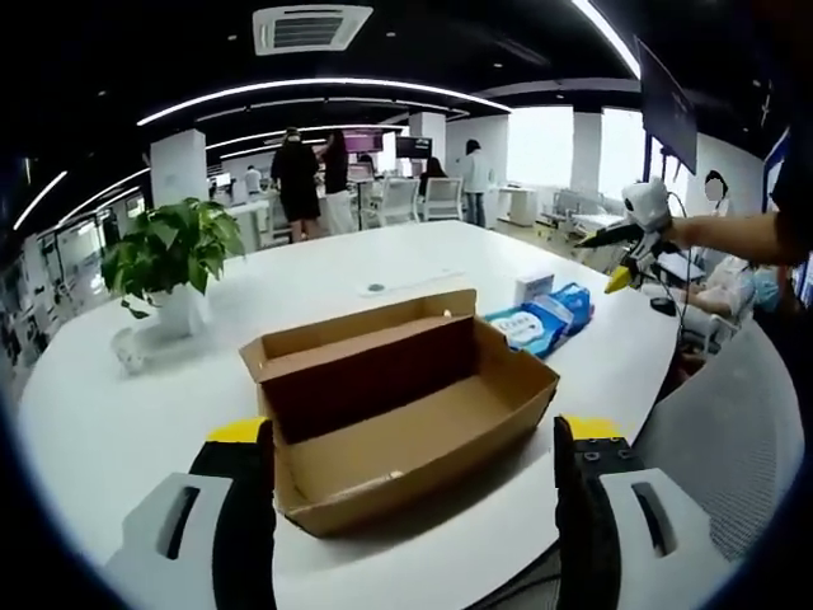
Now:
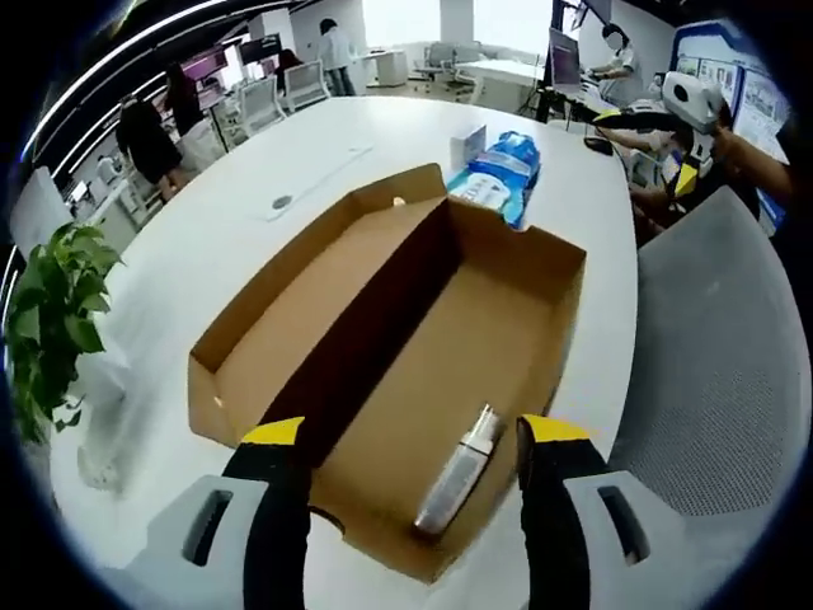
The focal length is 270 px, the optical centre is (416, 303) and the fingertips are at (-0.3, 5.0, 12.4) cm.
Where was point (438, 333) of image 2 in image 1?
[428, 410]
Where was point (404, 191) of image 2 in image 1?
[451, 305]
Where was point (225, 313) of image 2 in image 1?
[298, 329]
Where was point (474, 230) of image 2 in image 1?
[486, 347]
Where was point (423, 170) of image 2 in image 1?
[465, 293]
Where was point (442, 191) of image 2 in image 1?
[472, 311]
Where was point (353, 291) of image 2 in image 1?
[375, 345]
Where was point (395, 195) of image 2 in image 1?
[446, 307]
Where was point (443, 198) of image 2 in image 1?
[470, 316]
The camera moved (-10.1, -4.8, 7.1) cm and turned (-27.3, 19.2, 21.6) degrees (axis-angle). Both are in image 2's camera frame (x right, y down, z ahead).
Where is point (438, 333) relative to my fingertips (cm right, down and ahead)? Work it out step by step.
In image 1: (428, 410)
Lens distortion: small
Corrected for the turn = (428, 410) rotated by (27.3, -19.2, -21.6) degrees = (352, 285)
Disparity in x = 352 − 438 = -86 px
Pixels from centre = 352 − 416 = -64 px
Depth = (focal length × move right − pixels from centre × move ahead) ÷ disparity = (270 × (-10.1) − (-64) × 7.1) ÷ (-86) = (-2727 − (-454.4)) ÷ (-86) = -2272.6 ÷ (-86) = 26.4 cm
Right of the camera ≈ 2.3 cm
Down from the camera ≈ 3.0 cm
From the fingertips = (right, down, depth) − fingertips = (2.3, 3.0, 26.4) − (-0.3, 5.0, 12.4) = (2.6, -2.0, 14.0) cm
Between the fingers? no
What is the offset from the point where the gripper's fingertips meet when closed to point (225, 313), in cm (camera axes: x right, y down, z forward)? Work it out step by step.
In image 1: (298, 329)
Lens distortion: too large to triangulate
Depth by eye ≈ 24.6 cm
Right of the camera ≈ -21.3 cm
Down from the camera ≈ 1.1 cm
From the fingertips = (right, down, depth) − fingertips = (-21.3, 1.1, 24.6) − (-0.3, 5.0, 12.4) = (-21.0, -3.9, 12.2) cm
Between the fingers? no
